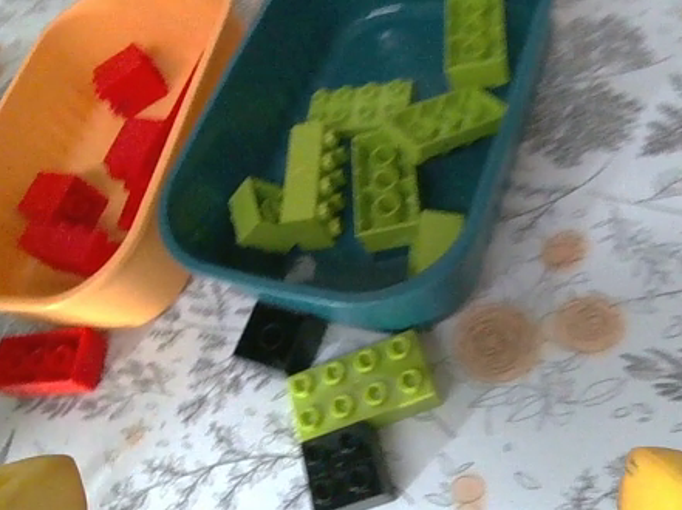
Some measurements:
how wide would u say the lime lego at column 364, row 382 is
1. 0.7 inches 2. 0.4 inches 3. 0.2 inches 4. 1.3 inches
4
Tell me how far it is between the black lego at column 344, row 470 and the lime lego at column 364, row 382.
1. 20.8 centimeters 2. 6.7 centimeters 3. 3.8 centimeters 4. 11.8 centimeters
3
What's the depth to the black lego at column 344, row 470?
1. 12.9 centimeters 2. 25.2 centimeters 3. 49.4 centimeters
2
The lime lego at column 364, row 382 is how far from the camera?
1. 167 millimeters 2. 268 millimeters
2
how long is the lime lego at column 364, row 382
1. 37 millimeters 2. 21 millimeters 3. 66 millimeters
3
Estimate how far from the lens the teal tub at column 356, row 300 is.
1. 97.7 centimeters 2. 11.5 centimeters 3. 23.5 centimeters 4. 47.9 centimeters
3
